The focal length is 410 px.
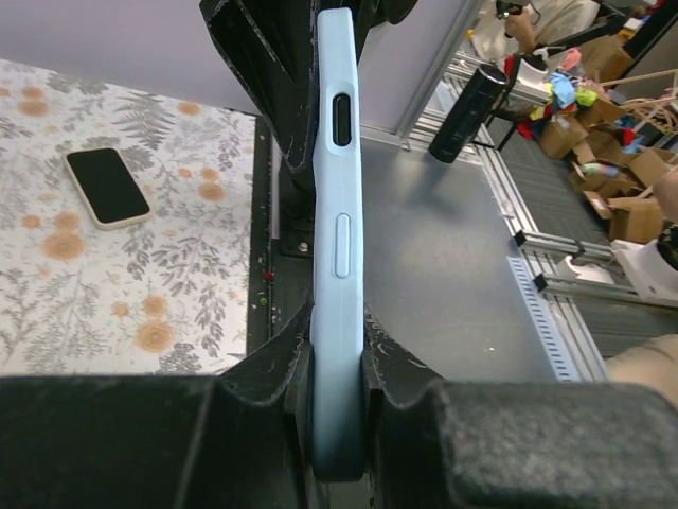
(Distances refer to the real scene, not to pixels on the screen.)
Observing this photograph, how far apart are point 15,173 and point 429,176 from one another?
2.359 ft

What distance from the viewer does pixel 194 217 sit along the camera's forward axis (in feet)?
2.014

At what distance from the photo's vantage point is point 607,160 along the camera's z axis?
2993 millimetres

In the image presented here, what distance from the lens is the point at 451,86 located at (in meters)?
1.216

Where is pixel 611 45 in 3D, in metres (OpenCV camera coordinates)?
(2.614, -2.054, 3.935)

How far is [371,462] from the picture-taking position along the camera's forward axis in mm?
85

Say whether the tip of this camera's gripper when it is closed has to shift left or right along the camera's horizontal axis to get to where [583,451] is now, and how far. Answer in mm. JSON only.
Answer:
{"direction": "right", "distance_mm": 20}

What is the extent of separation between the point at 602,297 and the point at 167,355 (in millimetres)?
801

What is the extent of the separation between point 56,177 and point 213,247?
0.240 m

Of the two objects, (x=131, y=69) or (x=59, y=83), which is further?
(x=131, y=69)

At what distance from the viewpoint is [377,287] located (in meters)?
0.650

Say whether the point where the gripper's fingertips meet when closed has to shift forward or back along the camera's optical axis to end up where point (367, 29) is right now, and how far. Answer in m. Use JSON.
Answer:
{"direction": "forward", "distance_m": 0.044}

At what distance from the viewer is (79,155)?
600mm

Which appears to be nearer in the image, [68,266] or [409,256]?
[68,266]

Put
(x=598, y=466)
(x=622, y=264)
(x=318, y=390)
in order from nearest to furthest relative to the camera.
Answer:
(x=598, y=466) < (x=318, y=390) < (x=622, y=264)

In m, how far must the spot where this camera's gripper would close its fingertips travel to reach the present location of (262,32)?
0.125

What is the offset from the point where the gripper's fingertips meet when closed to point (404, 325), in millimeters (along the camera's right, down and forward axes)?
(97, 81, 472)

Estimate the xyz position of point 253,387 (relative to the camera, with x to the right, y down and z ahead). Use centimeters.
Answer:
(-1.5, 2.3, 7.3)

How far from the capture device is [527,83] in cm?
129.8

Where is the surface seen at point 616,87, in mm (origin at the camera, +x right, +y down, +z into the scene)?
(2665, -1652, 3950)

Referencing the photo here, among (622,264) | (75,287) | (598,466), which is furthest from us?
(622,264)

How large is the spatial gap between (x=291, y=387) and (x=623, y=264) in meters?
1.010

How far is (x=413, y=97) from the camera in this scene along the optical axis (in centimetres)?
88.0

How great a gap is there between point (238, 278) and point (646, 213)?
287.2 cm

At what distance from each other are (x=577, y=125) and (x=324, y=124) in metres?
3.512

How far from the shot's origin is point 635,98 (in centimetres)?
372.1

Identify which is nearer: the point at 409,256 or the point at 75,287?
the point at 75,287
